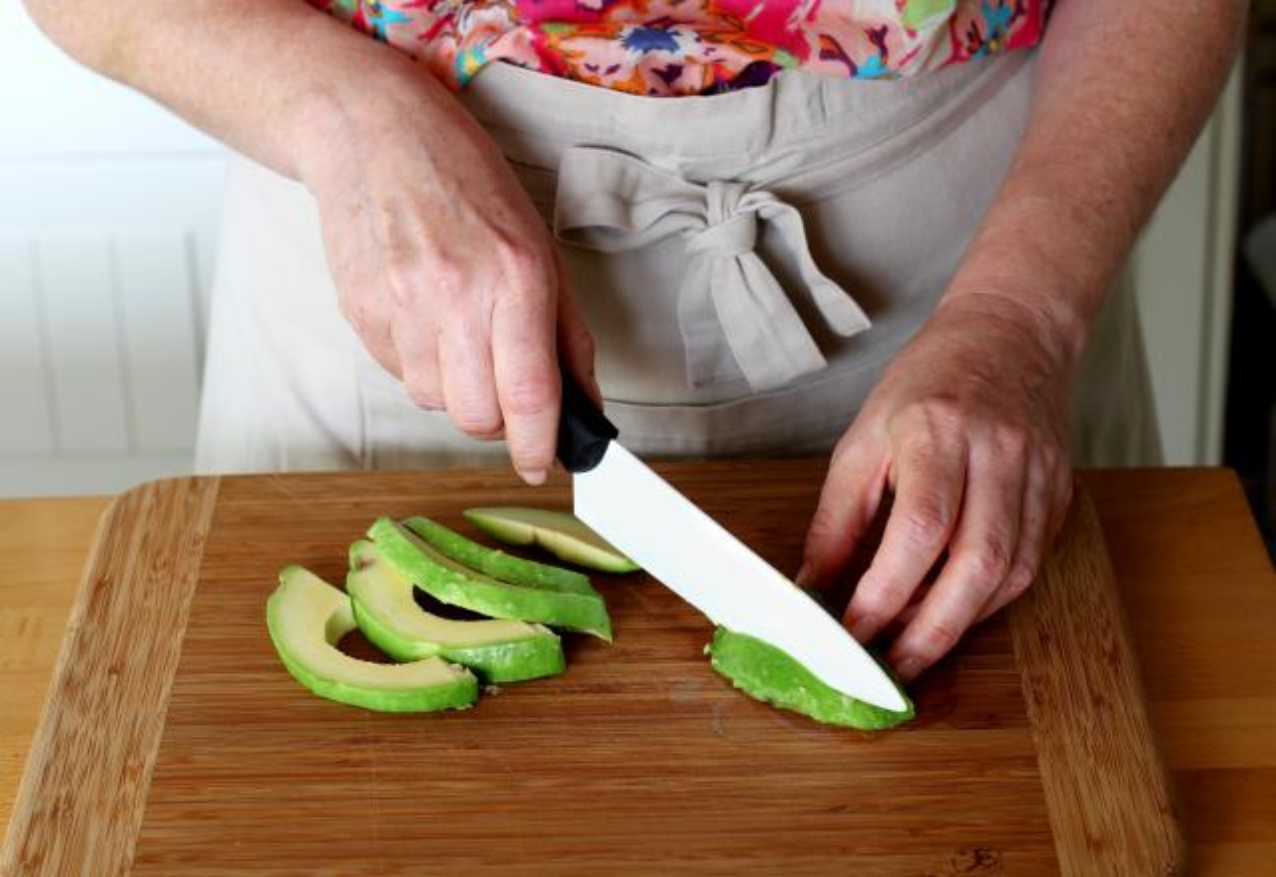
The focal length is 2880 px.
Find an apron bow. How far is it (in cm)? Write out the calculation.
Position in the image: (714, 266)
Opposite edges: (563, 154), (826, 361)
Size in pixels = √((826 − 563)² + (361 − 154)²) = 335 px
True size ≈ 13.2 cm
Distance from the camera = focal length × true size / size in pixels = 2880 × 13.2 / 335 = 113.5 cm
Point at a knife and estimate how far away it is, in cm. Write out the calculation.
Position in the image: (702, 557)
Opposite edges: (559, 433), (906, 708)
Size in pixels = √((906 − 559)² + (708 − 433)²) = 443 px
True size ≈ 16.1 cm
Distance from the camera = focal length × true size / size in pixels = 2880 × 16.1 / 443 = 104.7 cm
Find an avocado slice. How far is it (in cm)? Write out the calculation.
Position in the image: (487, 586)
Opposite edges: (369, 535), (611, 628)
Size in pixels = √((611 − 369)² + (628 − 535)²) = 259 px
True size ≈ 9.5 cm
Distance from the camera = focal length × true size / size in pixels = 2880 × 9.5 / 259 = 105.6 cm
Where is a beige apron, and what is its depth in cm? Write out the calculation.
Position in the image: (668, 268)
Opposite edges: (214, 339), (1123, 284)
Size in pixels = √((1123 − 214)² + (339 − 284)²) = 911 px
True size ≈ 36.9 cm
Distance from the camera = focal length × true size / size in pixels = 2880 × 36.9 / 911 = 116.7 cm
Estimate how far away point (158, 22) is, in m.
1.14
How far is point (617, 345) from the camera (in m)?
1.17
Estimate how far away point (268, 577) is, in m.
1.10
